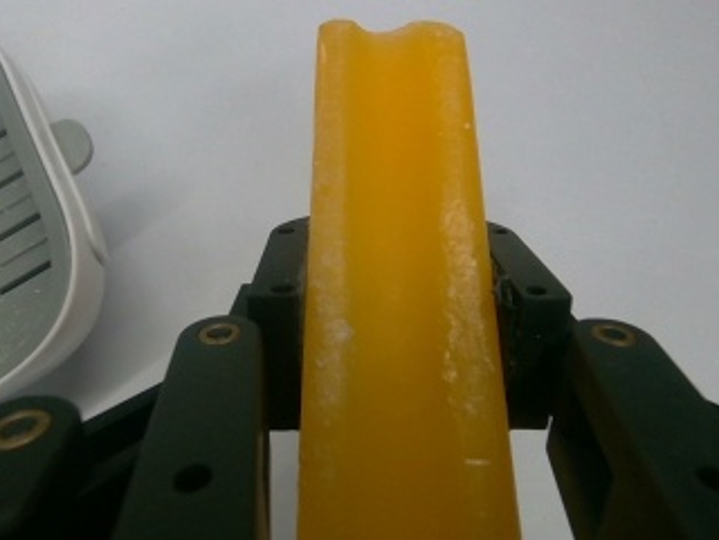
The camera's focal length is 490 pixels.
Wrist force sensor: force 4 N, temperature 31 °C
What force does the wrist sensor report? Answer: 4 N
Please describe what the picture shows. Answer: The picture shows a yellow-orange, waxy-looking bar between the black jaws of a gripper, above a plain white surface, with part of a grey and white ridged object at the left.
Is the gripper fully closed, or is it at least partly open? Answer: Partly open, around an object
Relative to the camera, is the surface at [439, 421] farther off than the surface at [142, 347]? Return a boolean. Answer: false
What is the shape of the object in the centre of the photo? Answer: It is a long, straight bar with a shallow groove running along its length.
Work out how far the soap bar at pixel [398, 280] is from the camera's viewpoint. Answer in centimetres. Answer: 8.4 centimeters
